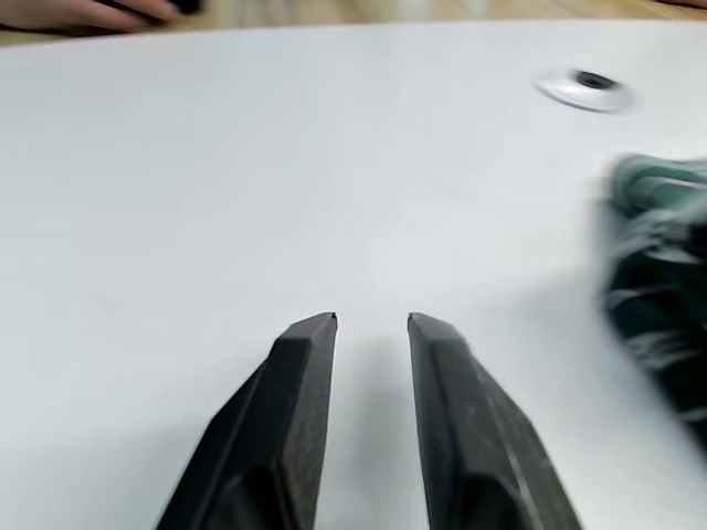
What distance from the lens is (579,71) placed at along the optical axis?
0.267 m

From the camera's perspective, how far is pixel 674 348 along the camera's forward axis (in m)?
0.114

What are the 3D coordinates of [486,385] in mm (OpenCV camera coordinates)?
(25, 20, 66)

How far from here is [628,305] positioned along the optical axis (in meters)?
0.126

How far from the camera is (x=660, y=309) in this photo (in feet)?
0.388

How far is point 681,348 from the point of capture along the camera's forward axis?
112 millimetres

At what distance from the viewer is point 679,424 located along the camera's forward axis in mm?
110

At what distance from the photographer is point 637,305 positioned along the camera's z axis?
0.405 feet

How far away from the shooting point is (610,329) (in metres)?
0.130

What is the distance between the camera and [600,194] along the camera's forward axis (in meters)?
0.174
